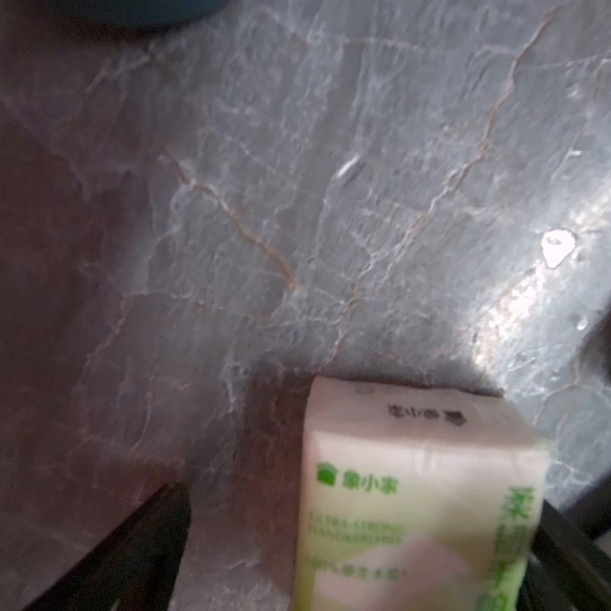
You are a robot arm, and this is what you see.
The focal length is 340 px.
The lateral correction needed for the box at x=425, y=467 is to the right.
